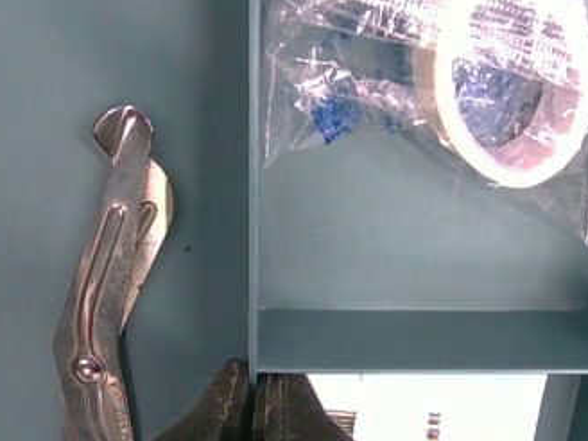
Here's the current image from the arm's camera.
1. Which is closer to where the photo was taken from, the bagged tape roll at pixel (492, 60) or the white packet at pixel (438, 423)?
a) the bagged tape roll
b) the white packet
a)
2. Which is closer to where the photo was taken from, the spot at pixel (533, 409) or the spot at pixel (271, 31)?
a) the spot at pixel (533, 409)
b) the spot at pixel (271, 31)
b)
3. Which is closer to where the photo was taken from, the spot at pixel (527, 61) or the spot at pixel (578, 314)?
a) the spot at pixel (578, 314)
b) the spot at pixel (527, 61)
b)
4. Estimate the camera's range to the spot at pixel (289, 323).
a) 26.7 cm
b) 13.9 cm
b)
